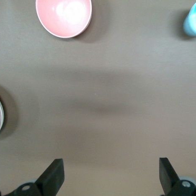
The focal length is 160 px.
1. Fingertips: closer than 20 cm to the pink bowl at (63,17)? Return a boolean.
False
